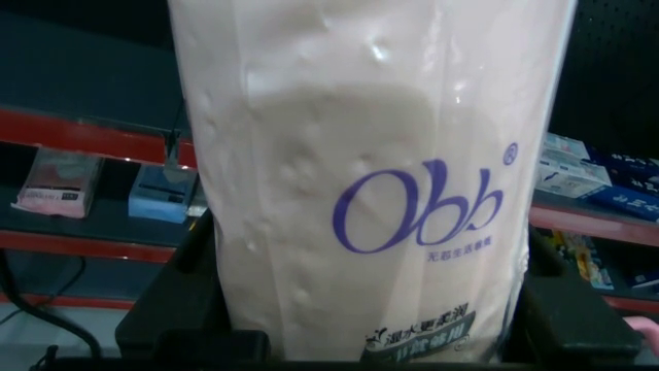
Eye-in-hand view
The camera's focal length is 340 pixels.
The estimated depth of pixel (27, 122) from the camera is 14.5 inches.
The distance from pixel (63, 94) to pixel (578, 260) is 50.1 inches.
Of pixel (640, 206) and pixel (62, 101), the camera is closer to pixel (62, 101).
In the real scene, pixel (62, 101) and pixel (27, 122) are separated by 1.6 inches, point to point.
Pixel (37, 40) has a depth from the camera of 16.1 inches.
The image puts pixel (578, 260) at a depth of 39.8 inches.
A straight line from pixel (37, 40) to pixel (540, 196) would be 28.5 inches long.
